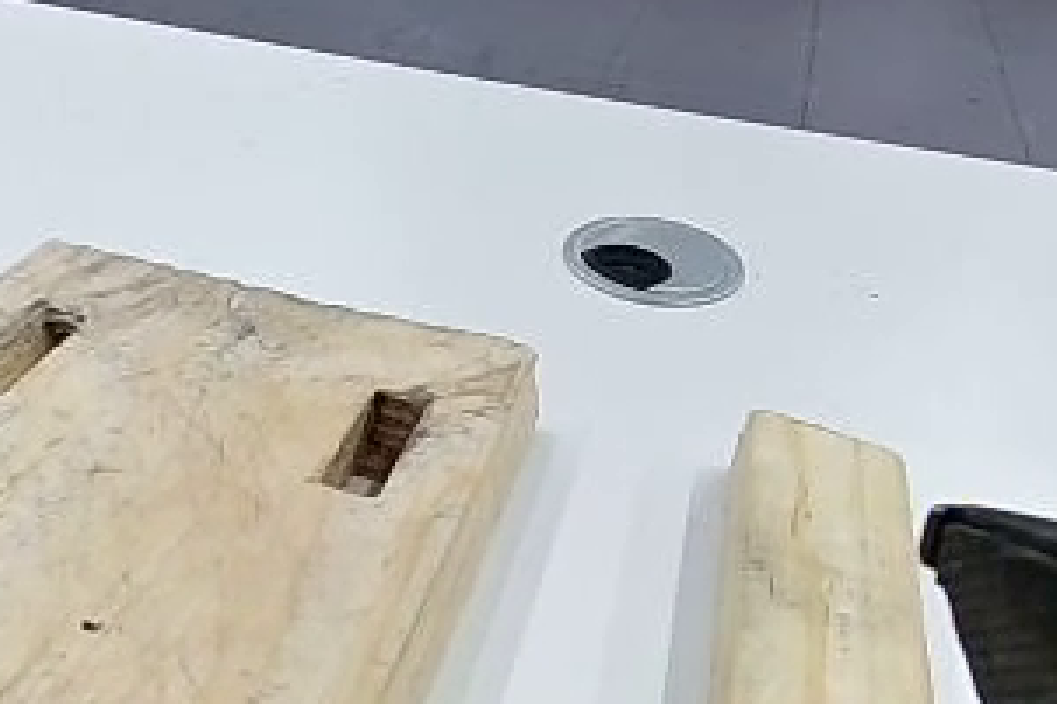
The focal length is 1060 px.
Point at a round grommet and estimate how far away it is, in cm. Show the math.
Pixel: (649, 260)
Edge pixels: (568, 262), (740, 262)
Apparent span = 740 − 568 = 172 px
Real span ≈ 5.7 cm
Depth = focal length × real span ÷ apparent span = 1060 × 5.7 ÷ 172 = 35.1 cm
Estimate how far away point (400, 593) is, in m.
0.193
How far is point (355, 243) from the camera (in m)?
0.345
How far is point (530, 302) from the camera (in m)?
0.324
